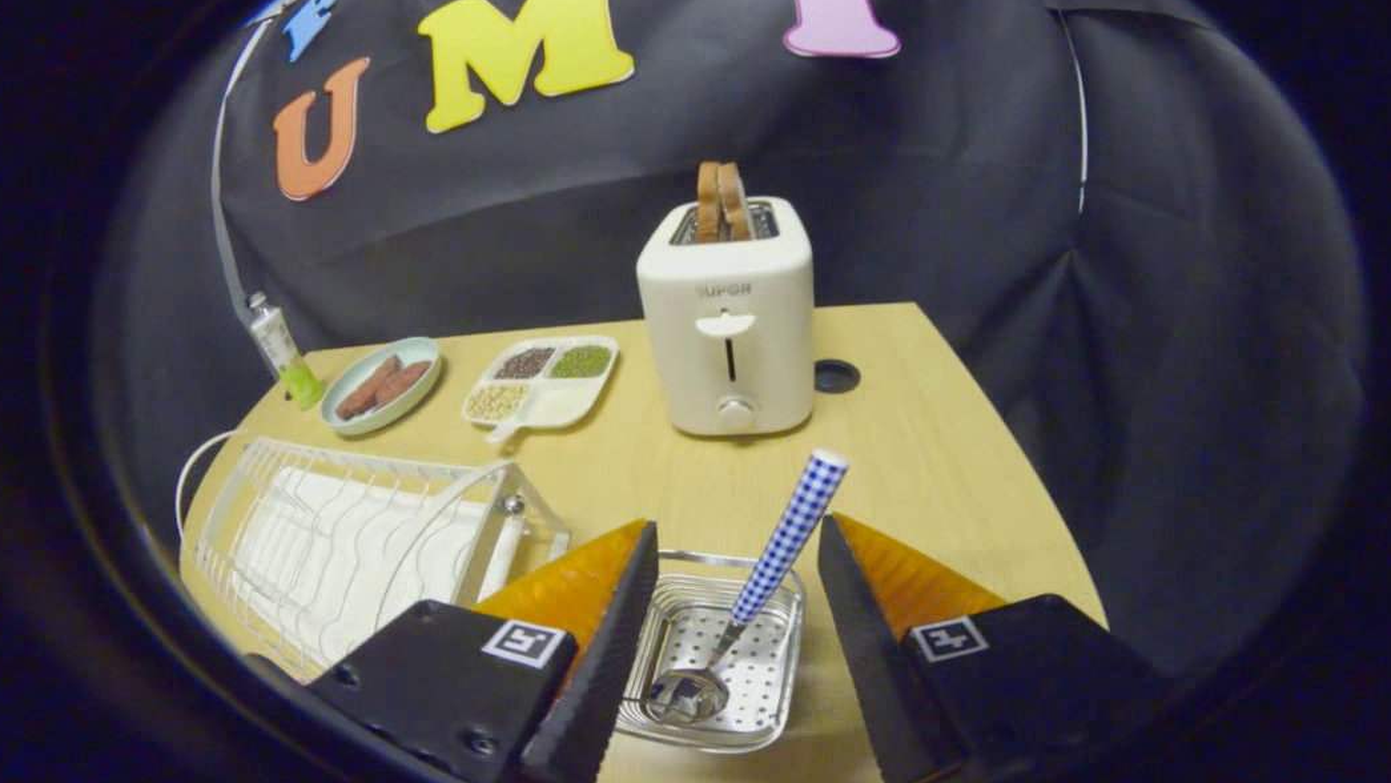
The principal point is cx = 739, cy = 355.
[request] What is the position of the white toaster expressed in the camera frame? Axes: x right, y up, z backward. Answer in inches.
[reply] (-0.2, 1.9, -10.2)
